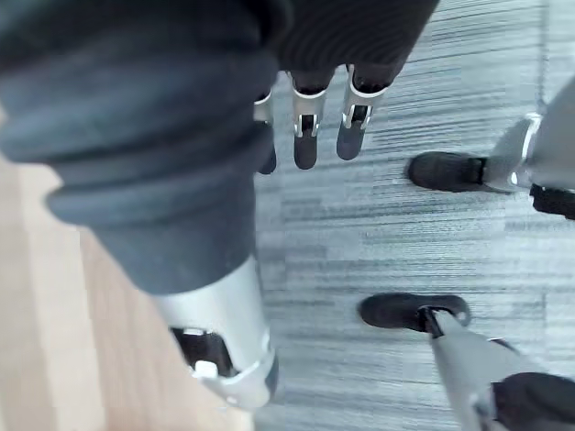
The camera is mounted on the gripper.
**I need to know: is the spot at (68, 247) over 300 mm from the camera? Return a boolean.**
True

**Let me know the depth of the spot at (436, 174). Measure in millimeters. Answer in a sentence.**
From the lens, the spot at (436, 174) is about 497 mm away.

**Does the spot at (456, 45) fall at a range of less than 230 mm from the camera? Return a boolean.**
False

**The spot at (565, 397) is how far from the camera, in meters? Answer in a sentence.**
The spot at (565, 397) has a depth from the camera of 0.20 m.

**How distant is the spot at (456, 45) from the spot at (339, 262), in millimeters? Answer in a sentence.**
Taking depth into account, the spot at (339, 262) and the spot at (456, 45) are 445 mm apart.

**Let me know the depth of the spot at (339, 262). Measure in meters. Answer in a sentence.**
The range from the camera to the spot at (339, 262) is 0.57 m.

